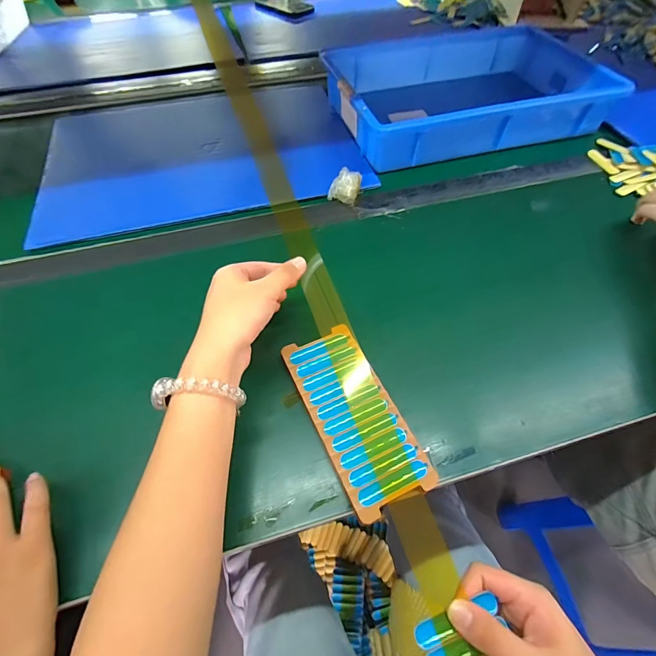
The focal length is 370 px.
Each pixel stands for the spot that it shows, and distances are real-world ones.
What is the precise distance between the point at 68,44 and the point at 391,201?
45.80 inches

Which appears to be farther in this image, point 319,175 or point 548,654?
point 319,175

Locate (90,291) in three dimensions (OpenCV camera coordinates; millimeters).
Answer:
(-297, -46, 463)

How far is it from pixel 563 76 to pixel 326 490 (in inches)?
32.95

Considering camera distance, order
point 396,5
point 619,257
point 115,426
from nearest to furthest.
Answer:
point 115,426, point 619,257, point 396,5

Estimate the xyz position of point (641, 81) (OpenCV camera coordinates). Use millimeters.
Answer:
(700, -550, 826)

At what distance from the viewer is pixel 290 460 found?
1.087 ft

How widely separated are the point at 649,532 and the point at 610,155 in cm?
56.0

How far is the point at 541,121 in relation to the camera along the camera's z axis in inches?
23.72

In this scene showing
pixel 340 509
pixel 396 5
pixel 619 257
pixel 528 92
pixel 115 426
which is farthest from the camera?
pixel 396 5

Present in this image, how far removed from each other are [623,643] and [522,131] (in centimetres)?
118.7

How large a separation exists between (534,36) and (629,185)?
1.224ft

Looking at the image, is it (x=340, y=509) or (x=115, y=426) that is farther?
(x=115, y=426)

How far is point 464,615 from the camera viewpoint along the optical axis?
0.24 meters

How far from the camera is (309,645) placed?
449 millimetres

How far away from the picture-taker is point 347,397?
0.34 meters

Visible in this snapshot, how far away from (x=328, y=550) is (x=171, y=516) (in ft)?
2.43

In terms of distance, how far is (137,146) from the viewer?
0.69 meters

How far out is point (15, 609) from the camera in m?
0.24

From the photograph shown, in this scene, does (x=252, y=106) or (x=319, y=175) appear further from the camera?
(x=319, y=175)

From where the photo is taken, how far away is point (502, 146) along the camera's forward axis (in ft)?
1.97

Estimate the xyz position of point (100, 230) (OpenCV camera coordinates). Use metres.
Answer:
(-0.320, -0.137, 0.519)

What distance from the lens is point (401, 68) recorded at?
743mm
